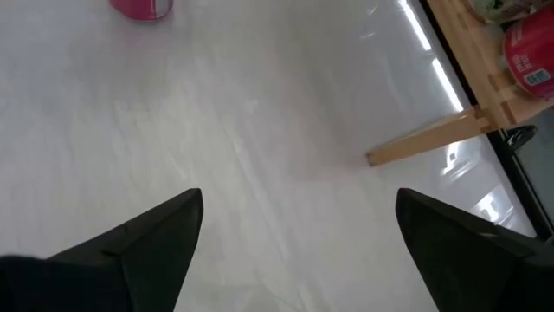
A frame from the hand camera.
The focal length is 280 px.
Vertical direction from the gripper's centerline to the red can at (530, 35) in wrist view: Up.
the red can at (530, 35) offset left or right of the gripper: Right: 172mm.
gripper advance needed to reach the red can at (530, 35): 124mm.
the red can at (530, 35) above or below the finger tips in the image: Above.
